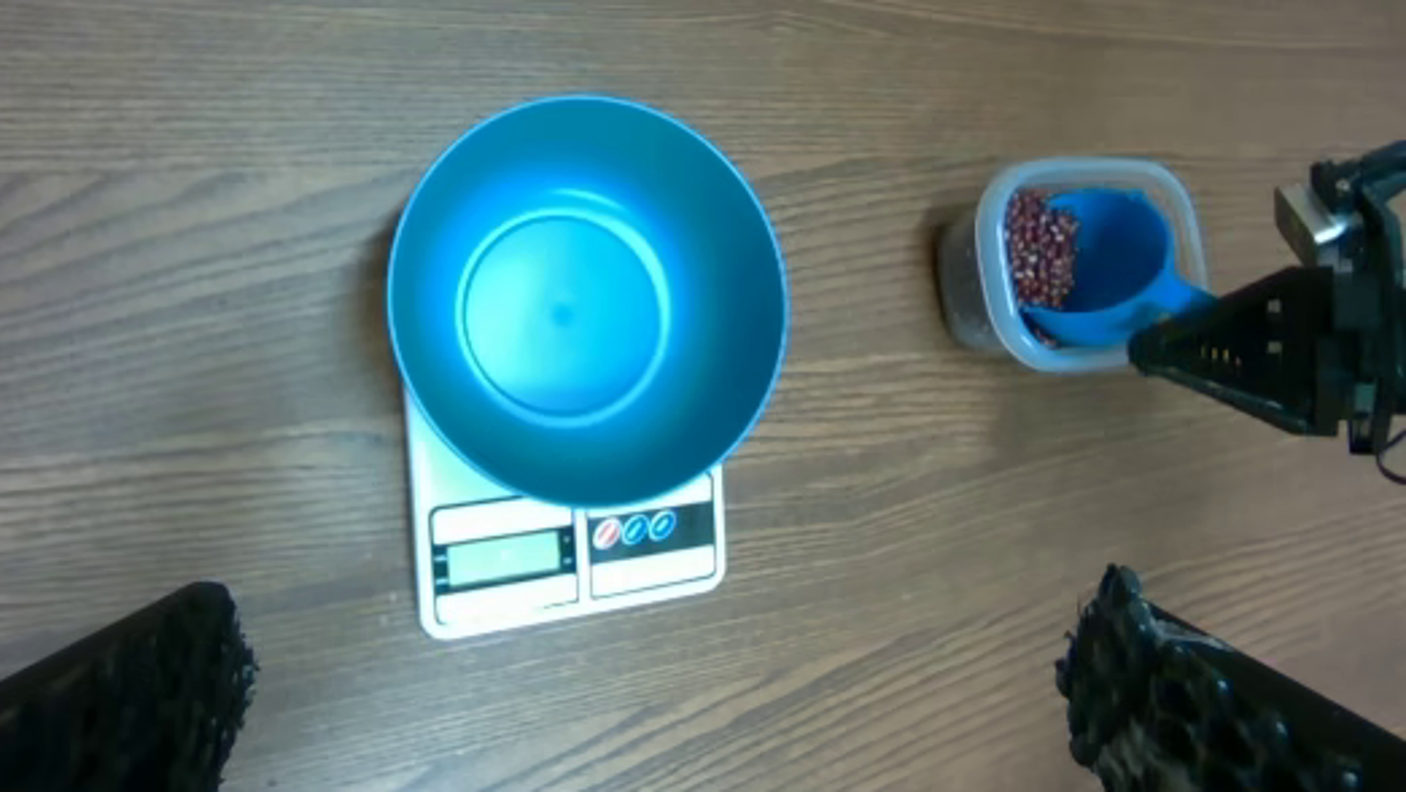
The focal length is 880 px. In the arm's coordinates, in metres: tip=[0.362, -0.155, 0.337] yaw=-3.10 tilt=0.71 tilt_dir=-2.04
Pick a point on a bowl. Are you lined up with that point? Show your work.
Bowl: pixel (585, 273)
Going straight down, the gripper lands at: (387, 494)
Error right in the picture ≈ 0.081 m
Error up in the picture ≈ 0.106 m
Picture right, in the arm's axes = (cos(yaw), sin(yaw)) = (cos(-3.10), sin(-3.10)) = (-0.999, -0.042)
Picture up, in the arm's axes = (-sin(yaw), cos(yaw)) = (0.042, -0.999)
Move = error right × picture right + error up × picture up = 0.081 × (-0.999, -0.042) + 0.106 × (0.042, -0.999) = (-0.076, -0.109) m
Target = tip + move = (0.362, -0.155) + (-0.076, -0.109) = (0.286, -0.264) m
Distance to move = √((-0.076)² + (-0.109)²) = 0.133 m
Lined up (within 0.02 m)? 0.133 ≥ 0.02, so no
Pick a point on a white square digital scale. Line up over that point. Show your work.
White square digital scale: pixel (526, 564)
Going straight down, the gripper lands at: (387, 494)
Error right in the picture ≈ 0.063 m
Error up in the picture ≈ -0.033 m
Picture right, in the arm's axes = (cos(yaw), sin(yaw)) = (cos(-3.10), sin(-3.10)) = (-0.999, -0.042)
Picture up, in the arm's axes = (-sin(yaw), cos(yaw)) = (0.042, -0.999)
Move = error right × picture right + error up × picture up = 0.063 × (-0.999, -0.042) + (-0.033) × (0.042, -0.999) = (-0.064, 0.030) m
Target = tip + move = (0.362, -0.155) + (-0.064, 0.030) = (0.298, -0.125) m
Distance to move = √((-0.064)² + 0.030²) = 0.071 m
Already lined up (within 0.02 m)? 0.071 ≥ 0.02, so no
